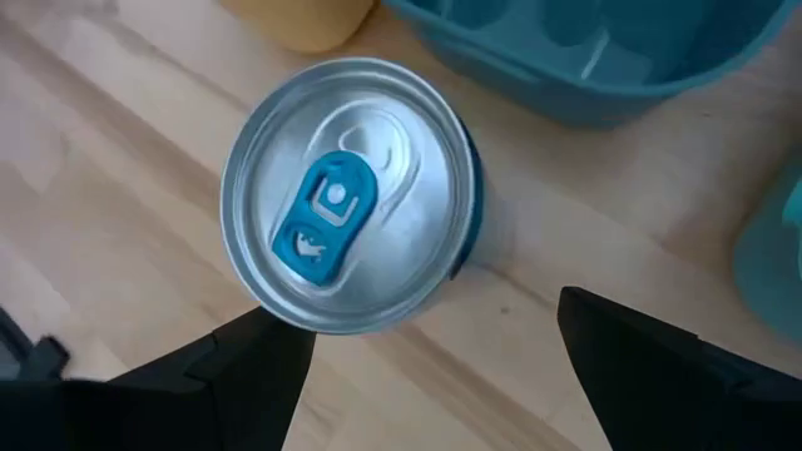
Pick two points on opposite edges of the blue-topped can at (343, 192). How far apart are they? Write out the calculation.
True span ≈ 5.1 cm
Edge pixels: (258, 107), (437, 286)
Apparent span = √((437 - 258)² + (286 - 107)²) = 253 px
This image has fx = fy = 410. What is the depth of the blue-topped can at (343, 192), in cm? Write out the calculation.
Depth = focal length × true span / apparent span = 410 × 5.1 / 253 = 8.3 cm
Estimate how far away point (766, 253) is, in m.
0.161
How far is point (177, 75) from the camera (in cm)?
27.3
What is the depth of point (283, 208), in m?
0.083
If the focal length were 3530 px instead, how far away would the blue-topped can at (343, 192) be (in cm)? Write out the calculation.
Depth = focal length × true span / apparent span = 3530 × 5.1 / 253 = 71.2 cm
